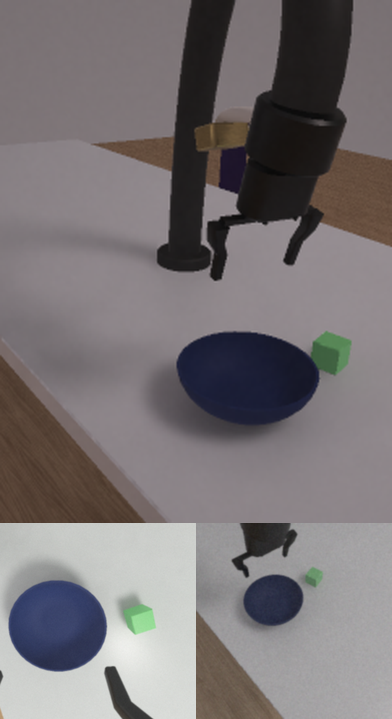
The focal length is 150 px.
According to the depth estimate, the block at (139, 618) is 23.9 centimetres from the camera.
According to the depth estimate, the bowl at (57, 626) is 24.7 centimetres from the camera.
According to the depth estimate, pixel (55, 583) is 19.3 centimetres from the camera.
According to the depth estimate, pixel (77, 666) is 23.6 centimetres from the camera.
